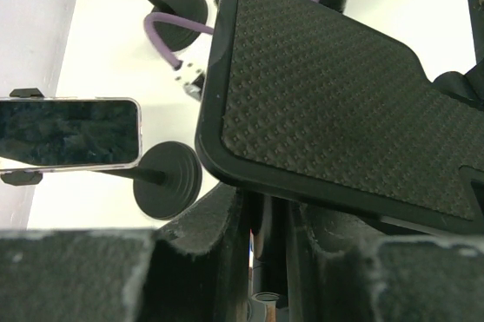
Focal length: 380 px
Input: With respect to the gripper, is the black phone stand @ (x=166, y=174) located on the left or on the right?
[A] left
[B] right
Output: A
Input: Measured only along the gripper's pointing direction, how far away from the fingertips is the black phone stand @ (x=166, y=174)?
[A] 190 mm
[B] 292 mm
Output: A
